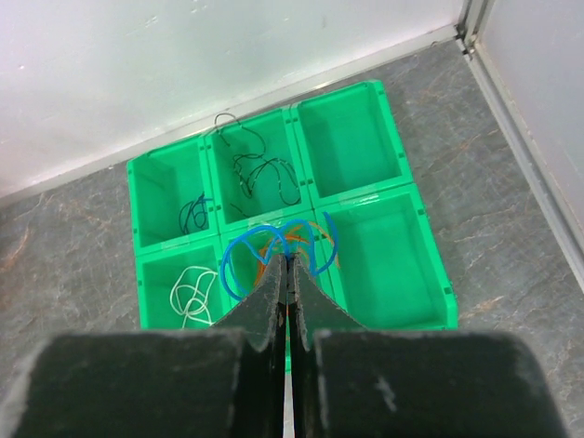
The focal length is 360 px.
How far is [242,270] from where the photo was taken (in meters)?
0.459

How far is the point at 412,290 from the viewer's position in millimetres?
455

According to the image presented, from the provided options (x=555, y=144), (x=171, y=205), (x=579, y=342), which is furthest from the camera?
(x=171, y=205)

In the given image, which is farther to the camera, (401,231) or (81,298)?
(81,298)

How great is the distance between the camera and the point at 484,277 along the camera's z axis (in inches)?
17.45

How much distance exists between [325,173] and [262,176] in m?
0.095

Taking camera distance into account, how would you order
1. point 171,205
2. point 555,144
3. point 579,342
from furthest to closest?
point 171,205
point 555,144
point 579,342

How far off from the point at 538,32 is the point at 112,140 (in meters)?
0.628

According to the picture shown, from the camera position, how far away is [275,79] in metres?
0.576

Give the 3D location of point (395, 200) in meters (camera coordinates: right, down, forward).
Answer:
(0.121, -0.022, 0.424)

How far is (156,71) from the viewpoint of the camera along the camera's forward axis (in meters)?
0.500

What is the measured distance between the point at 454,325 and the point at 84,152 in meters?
0.618

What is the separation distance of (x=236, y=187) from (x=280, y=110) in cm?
12.7

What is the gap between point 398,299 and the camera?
45.6cm

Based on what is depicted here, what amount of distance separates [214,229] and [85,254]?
0.275 m

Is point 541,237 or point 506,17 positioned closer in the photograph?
point 541,237

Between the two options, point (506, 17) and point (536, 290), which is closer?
point (536, 290)

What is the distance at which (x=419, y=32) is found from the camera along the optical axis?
558mm

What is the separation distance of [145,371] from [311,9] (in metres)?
0.527

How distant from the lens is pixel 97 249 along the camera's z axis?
58.2 cm

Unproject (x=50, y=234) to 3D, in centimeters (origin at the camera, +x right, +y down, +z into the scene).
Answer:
(-41.0, 2.7, 61.2)

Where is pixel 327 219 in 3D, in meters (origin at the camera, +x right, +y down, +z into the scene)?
(0.042, 0.001, 0.425)

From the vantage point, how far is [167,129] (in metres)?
0.614
